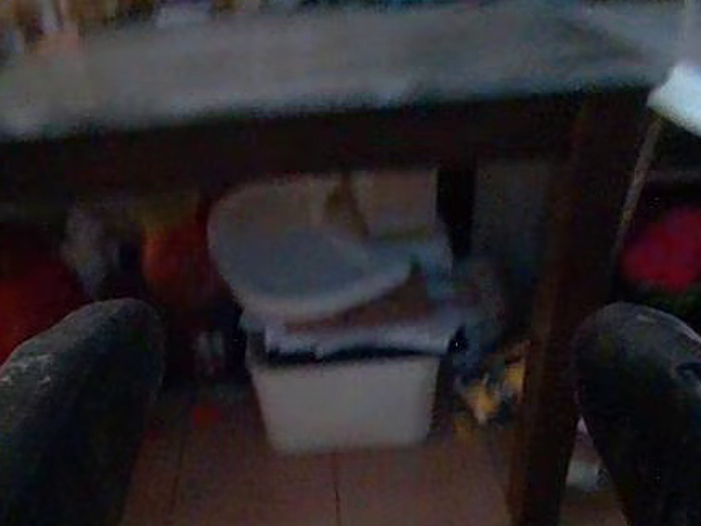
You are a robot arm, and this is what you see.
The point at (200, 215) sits 1.137 metres from the camera.
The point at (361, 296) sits 1.002 metres from the camera.
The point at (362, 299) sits 1.007 metres from the camera.
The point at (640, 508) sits 0.082 metres from the camera.
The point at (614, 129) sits 0.622 metres from the camera.
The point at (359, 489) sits 1.028 metres from the camera.
